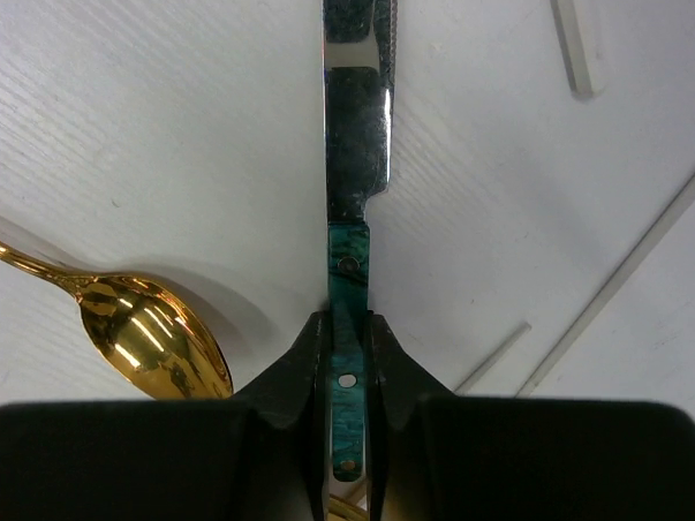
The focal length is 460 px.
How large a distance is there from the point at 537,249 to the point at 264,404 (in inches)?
4.26

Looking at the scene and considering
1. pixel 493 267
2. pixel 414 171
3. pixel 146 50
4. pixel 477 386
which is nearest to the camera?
pixel 146 50

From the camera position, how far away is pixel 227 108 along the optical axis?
0.113m

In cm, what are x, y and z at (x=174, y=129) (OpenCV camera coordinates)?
(-4.4, -3.3, 11.4)

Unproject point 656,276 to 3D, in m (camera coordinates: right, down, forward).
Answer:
(0.110, 0.006, 0.160)

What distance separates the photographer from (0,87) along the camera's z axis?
104 millimetres

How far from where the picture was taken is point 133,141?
11.4 cm

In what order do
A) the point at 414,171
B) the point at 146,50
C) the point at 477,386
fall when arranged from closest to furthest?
the point at 146,50
the point at 414,171
the point at 477,386

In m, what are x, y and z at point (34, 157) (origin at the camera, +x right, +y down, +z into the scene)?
(-0.079, -0.026, 0.113)

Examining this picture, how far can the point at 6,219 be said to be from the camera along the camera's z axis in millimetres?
120

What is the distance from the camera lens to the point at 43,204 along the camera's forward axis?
11.9cm

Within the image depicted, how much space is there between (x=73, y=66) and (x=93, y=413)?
10.0 cm

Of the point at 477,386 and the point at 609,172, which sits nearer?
the point at 609,172

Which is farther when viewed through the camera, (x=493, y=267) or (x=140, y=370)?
(x=493, y=267)

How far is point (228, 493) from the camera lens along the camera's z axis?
0.039m

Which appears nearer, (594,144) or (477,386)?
(594,144)

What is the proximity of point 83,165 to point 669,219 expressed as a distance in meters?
0.177

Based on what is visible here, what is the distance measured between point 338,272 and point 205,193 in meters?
0.043

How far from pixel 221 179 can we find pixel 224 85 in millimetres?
24

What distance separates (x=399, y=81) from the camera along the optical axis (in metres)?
0.115

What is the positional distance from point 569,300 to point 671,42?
0.274 ft

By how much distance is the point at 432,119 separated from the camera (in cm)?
12.1

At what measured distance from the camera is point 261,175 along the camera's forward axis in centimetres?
12.3
